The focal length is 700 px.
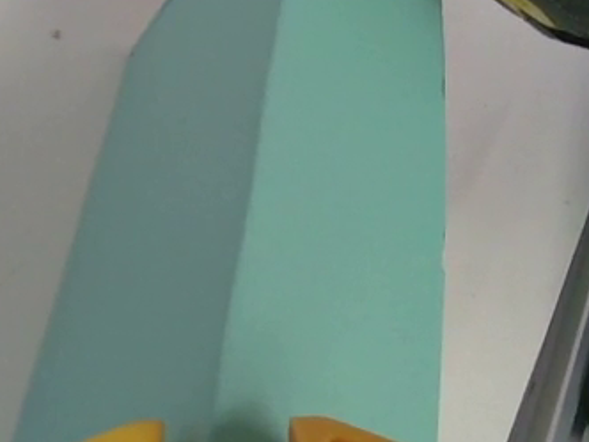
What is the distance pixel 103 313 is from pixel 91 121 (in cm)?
8.5

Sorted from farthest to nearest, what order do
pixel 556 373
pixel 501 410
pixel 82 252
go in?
pixel 556 373 > pixel 501 410 > pixel 82 252

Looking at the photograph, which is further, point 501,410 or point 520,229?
point 520,229

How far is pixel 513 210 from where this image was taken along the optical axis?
0.331m

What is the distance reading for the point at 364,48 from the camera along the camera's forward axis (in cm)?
12.8

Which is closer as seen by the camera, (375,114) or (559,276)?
(375,114)

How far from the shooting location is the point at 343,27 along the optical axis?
4.95 inches

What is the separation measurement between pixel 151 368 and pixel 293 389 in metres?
0.027

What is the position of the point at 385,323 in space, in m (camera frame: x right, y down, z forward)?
(0.014, 0.016, 0.113)

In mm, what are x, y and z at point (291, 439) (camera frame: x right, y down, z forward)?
(-1, 27, 88)

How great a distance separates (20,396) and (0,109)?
0.267ft

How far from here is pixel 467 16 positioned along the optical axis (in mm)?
368

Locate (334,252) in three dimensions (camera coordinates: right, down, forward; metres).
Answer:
(0.006, 0.005, 0.110)

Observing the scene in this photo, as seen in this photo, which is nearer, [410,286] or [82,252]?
[410,286]

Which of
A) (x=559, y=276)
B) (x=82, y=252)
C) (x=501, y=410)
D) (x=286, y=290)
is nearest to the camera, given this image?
(x=286, y=290)

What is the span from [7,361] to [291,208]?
10.1cm

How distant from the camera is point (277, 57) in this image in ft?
0.372

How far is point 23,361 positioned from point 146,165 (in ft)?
0.200

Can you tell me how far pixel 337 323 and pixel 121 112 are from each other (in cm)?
11.9

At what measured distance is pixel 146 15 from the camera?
9.34 inches

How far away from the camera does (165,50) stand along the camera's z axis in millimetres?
181

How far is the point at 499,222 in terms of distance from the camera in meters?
0.320

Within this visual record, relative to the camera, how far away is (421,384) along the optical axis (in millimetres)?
114
